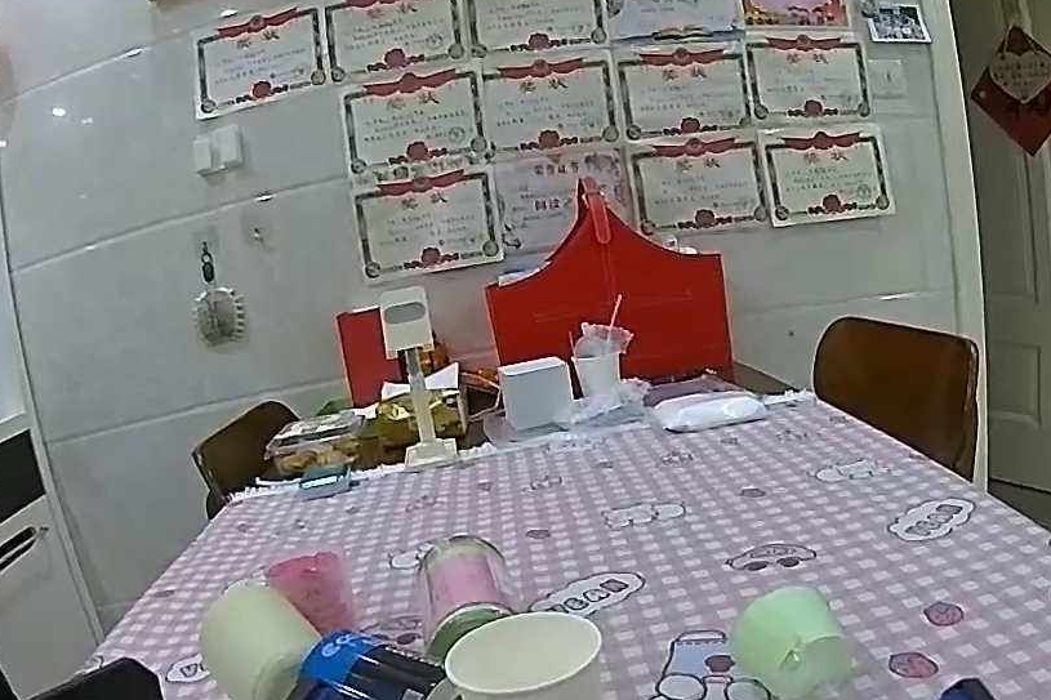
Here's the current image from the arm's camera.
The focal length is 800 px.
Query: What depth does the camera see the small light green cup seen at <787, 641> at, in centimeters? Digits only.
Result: 41.2
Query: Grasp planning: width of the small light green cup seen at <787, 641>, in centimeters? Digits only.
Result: 5.6
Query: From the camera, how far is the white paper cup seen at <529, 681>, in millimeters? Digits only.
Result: 354
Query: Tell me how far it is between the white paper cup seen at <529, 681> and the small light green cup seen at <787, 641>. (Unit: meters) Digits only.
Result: 0.141
